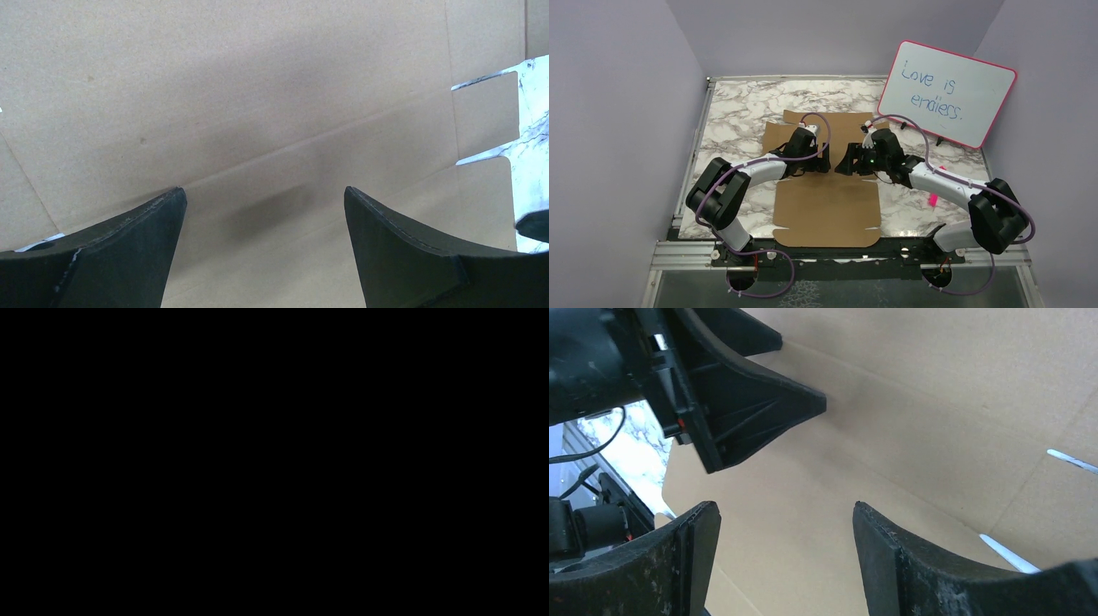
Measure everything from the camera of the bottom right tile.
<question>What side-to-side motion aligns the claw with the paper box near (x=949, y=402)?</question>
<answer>Close to 9.9cm right.</answer>
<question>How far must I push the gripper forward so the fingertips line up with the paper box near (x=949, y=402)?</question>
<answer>Approx. 7.0cm.</answer>
